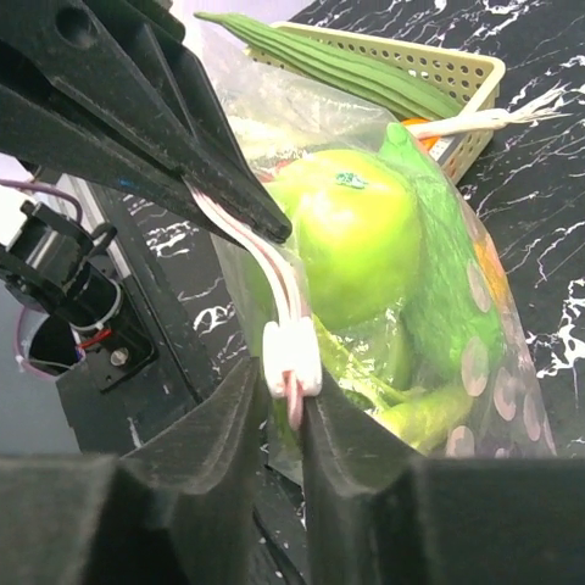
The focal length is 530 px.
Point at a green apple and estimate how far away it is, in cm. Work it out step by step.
Pixel: (346, 200)
Edge pixels: (326, 152), (386, 309)
Apparent size = √((386 − 326)² + (309 − 152)²) = 168 px
Real size ≈ 6.4 cm
Depth = focal length × real size / apparent size = 530 × 6.4 / 168 = 20.2 cm
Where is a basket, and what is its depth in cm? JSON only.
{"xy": [461, 72], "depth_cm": 48.2}
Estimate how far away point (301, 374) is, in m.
0.12
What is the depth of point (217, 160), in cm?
15.2
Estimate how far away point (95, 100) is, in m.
0.14
